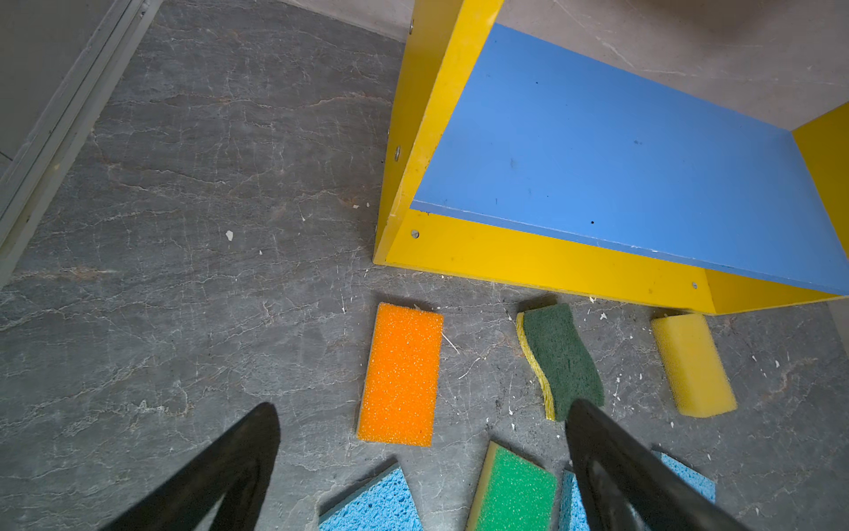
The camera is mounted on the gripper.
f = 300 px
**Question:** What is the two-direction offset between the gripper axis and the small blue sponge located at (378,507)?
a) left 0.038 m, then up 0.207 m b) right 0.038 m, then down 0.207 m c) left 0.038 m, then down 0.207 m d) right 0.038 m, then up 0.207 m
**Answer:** c

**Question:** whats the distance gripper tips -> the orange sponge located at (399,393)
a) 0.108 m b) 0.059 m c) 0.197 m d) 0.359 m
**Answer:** c

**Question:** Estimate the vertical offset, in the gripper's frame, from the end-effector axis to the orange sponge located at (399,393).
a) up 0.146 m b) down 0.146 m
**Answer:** b

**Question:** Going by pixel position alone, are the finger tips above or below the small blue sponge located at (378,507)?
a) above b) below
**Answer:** a

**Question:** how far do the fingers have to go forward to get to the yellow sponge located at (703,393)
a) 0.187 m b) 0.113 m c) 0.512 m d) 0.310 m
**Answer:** a

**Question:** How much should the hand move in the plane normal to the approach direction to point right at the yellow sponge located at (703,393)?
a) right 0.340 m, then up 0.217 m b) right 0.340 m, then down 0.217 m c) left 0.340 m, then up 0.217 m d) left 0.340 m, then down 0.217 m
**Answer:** b

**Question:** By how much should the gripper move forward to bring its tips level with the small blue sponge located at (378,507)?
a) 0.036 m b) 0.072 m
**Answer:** b

